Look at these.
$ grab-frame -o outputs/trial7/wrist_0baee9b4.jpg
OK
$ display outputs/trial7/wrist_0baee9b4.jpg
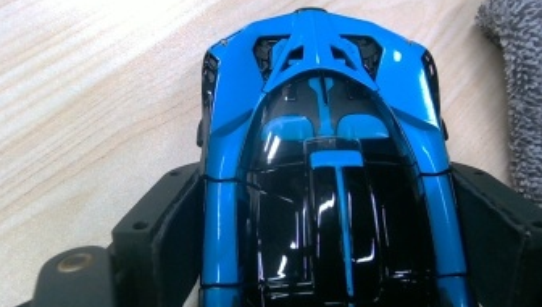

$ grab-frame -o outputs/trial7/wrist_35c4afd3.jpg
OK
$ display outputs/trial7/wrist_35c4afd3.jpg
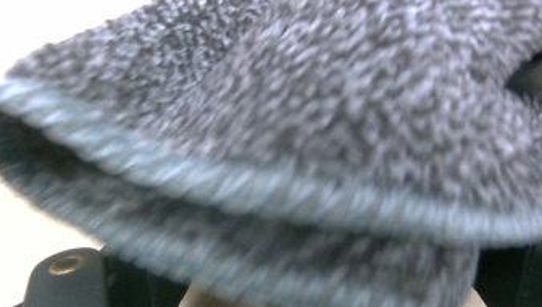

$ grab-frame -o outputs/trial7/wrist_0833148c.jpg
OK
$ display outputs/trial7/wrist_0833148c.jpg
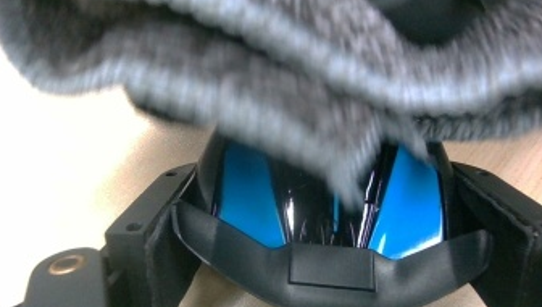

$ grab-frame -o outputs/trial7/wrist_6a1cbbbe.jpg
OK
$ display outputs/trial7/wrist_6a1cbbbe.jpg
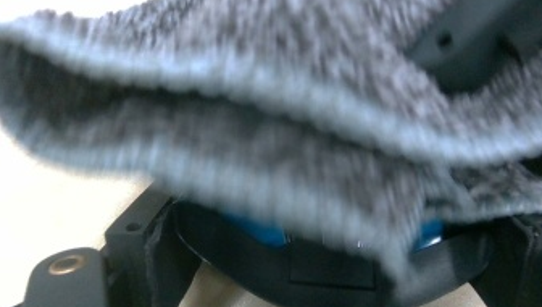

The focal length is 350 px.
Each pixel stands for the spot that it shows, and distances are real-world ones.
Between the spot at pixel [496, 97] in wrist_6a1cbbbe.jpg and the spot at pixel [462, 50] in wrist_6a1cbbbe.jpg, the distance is 1.1 centimetres.
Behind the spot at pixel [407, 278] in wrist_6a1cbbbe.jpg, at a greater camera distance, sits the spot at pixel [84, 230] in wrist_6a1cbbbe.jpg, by 4.3 centimetres.
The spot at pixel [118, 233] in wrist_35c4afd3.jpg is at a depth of 6.8 centimetres.
